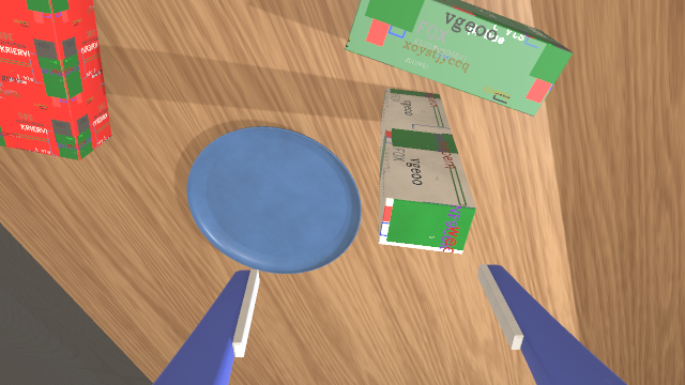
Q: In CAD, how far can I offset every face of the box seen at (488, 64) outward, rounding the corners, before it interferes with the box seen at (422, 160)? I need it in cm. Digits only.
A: 3.5
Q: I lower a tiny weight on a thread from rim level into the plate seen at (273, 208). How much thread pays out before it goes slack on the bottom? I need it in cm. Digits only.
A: 1.4
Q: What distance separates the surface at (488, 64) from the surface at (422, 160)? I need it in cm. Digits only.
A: 11.3
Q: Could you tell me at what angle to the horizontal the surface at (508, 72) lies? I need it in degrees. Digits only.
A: 0
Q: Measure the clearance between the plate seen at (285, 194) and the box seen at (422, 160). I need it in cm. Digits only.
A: 6.6
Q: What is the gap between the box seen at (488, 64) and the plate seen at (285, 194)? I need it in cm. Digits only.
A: 13.1
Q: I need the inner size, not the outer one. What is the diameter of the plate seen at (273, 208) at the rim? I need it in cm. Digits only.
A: 23.1
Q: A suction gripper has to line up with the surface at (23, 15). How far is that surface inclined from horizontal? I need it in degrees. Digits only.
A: 0
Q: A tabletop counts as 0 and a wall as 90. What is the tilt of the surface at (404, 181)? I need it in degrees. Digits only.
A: 90
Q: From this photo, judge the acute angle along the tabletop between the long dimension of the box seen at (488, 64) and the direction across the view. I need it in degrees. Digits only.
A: 18
